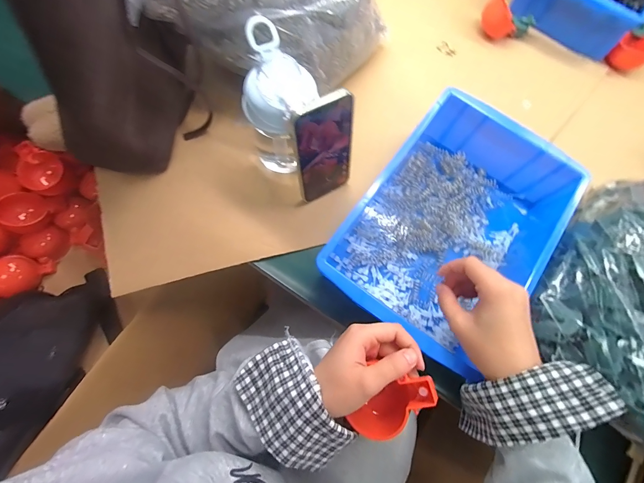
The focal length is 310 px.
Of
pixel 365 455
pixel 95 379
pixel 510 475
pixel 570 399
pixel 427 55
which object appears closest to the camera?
pixel 570 399

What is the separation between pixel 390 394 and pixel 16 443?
46.3 cm

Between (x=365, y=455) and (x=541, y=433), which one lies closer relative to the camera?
(x=541, y=433)

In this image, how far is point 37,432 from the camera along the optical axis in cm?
40.0

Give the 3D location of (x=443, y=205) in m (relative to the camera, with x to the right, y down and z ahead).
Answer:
(0.164, -0.049, 0.419)

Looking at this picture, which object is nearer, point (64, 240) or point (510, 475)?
point (510, 475)

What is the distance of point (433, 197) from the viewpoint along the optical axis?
420mm

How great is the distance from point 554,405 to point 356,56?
0.48m

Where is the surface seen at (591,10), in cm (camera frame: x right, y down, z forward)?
(45.4, -38.9, 52.3)

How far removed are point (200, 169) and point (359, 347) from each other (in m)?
0.32

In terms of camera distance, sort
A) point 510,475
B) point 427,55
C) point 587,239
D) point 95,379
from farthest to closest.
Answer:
point 427,55 > point 95,379 > point 587,239 > point 510,475

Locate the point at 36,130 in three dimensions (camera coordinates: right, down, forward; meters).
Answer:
(-0.349, -0.136, 0.381)

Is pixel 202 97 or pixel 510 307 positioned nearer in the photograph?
pixel 510 307

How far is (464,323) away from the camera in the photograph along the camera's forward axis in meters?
0.28

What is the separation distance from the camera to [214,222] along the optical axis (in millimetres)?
405

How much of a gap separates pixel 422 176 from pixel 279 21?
0.26 meters

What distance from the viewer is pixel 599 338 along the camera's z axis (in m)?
0.31

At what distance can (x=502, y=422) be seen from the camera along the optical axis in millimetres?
251

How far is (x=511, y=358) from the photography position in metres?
0.25

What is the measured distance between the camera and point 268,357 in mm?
297

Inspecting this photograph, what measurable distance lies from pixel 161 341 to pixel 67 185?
0.30 metres

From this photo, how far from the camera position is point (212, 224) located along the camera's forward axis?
1.326 feet

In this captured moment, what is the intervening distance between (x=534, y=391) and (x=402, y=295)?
171 mm
